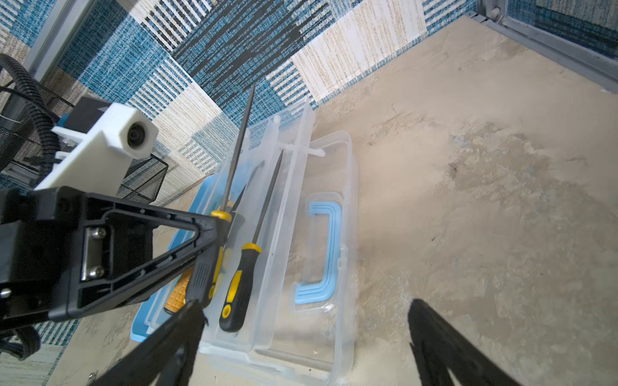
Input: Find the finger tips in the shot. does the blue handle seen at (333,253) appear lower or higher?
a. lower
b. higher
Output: b
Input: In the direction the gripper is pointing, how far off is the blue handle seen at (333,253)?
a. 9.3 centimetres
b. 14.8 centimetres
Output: b
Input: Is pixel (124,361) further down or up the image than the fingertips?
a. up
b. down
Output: b
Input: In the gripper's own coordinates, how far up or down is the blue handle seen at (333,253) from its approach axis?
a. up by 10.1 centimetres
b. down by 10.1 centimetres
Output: b
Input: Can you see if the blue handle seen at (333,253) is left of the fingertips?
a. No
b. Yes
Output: a
